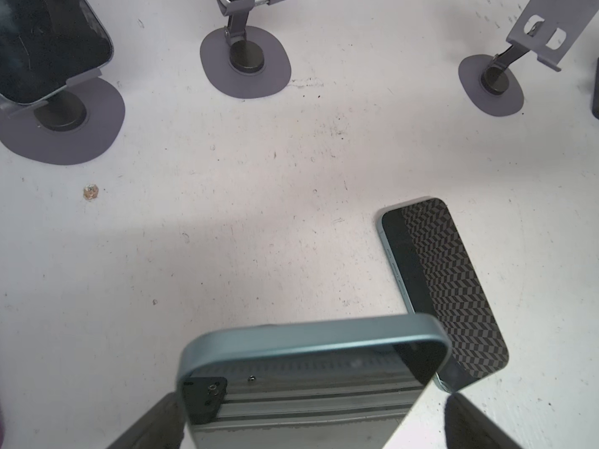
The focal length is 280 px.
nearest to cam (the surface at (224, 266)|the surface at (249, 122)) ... The surface at (224, 266).
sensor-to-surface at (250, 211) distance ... 23.9 cm.
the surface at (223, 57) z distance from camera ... 29.2 cm.
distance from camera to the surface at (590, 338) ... 24.9 cm.
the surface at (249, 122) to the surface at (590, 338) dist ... 37.0 cm.
